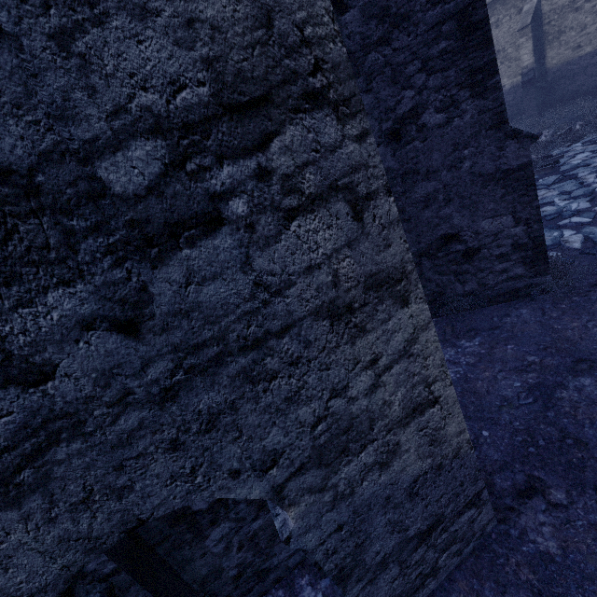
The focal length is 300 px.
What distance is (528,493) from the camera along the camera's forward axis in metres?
2.41

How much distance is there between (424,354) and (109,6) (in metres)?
1.88

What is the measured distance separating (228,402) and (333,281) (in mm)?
690

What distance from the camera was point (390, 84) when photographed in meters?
3.64

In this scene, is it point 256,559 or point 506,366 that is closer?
point 256,559

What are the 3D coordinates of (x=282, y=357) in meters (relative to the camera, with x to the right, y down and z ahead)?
(-0.07, 0.26, 1.31)

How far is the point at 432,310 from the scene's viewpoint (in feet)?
16.0

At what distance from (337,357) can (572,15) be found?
24.2 m

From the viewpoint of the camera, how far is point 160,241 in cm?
104

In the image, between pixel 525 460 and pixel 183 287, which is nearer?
pixel 183 287

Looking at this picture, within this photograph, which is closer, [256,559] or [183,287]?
[183,287]

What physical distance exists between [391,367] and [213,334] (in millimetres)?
945

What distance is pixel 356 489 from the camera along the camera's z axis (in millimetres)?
1653

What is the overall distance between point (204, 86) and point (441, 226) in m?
4.00

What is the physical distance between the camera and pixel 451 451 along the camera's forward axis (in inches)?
75.9

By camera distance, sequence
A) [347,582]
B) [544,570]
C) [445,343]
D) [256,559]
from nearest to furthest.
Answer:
[347,582]
[544,570]
[256,559]
[445,343]

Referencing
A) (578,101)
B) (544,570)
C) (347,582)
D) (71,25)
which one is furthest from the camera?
(578,101)

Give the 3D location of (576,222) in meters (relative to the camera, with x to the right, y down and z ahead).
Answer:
(5.22, -1.42, 5.59)

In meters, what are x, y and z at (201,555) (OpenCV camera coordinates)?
(-0.72, 1.92, 2.23)

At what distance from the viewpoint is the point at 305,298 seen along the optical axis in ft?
4.27

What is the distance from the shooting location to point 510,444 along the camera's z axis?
2789 mm

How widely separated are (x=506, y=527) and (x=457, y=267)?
3202 mm

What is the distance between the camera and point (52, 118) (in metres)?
0.87
